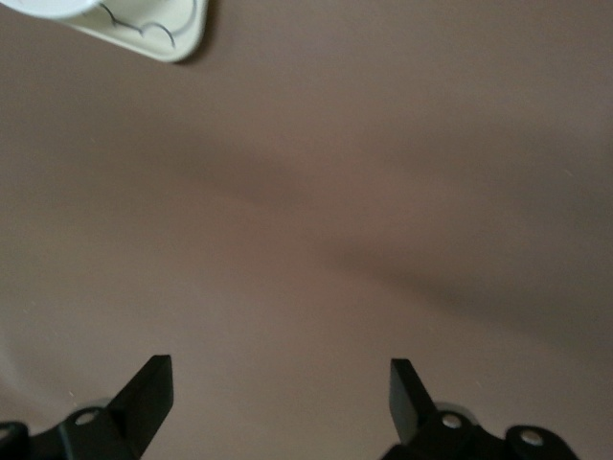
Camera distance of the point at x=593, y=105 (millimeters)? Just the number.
240
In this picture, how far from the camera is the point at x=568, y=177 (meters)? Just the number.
0.262
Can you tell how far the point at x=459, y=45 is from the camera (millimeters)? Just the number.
247
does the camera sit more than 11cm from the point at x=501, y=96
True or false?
true
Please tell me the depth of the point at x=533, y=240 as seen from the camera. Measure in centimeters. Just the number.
28.6
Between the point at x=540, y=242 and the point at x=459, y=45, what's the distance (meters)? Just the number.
0.160
